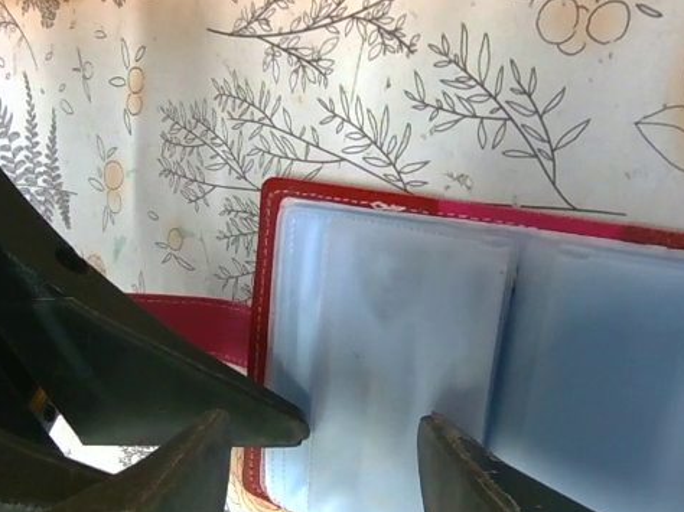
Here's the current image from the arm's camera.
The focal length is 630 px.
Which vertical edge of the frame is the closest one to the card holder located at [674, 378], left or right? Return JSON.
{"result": "right"}
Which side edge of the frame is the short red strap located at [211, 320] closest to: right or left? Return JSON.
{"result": "left"}
